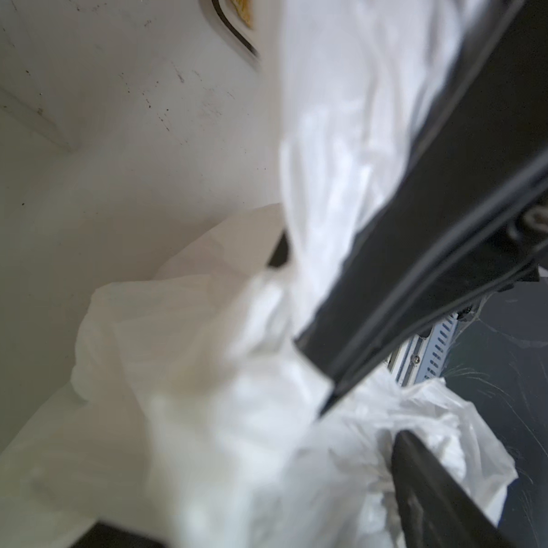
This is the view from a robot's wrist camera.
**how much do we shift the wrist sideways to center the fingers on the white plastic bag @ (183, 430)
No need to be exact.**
2cm left

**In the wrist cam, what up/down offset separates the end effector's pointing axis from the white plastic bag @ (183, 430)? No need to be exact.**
3cm up

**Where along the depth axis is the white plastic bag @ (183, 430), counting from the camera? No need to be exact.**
approx. 6cm

